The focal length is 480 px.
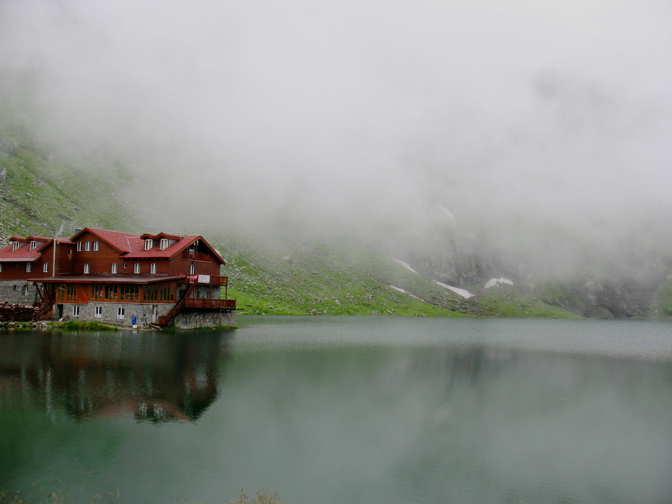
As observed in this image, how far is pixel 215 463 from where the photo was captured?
19203mm

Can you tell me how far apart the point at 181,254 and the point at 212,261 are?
8.18 meters

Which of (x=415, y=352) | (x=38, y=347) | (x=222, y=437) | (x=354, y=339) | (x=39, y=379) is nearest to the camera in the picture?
(x=222, y=437)

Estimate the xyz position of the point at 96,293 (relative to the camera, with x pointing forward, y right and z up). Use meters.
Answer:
(67.00, -33.17, -5.79)

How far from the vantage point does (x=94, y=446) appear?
1997cm

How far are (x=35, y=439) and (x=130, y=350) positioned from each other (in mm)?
24770

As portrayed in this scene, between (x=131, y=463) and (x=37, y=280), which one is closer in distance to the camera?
(x=131, y=463)

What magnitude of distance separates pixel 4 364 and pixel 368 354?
105 ft

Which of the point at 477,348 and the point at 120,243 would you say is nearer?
the point at 477,348

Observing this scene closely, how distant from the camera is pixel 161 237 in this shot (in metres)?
72.1

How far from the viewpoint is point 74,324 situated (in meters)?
63.6

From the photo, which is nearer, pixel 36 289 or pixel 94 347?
pixel 94 347

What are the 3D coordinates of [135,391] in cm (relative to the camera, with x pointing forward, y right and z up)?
(2872, -1191, -829)

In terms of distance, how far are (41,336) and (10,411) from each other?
33189mm

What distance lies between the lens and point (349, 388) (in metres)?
33.5

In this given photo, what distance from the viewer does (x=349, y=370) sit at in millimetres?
40500

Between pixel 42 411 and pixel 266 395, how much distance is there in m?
12.0

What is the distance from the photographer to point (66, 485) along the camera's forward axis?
16734 mm

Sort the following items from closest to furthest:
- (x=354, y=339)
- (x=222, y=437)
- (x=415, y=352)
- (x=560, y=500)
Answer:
(x=560, y=500) → (x=222, y=437) → (x=415, y=352) → (x=354, y=339)

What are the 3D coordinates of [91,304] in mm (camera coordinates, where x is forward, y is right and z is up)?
(66750, -33770, -7218)

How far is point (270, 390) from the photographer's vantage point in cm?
3150

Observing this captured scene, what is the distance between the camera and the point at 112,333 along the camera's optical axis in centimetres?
5919

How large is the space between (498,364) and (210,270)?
48.0 m
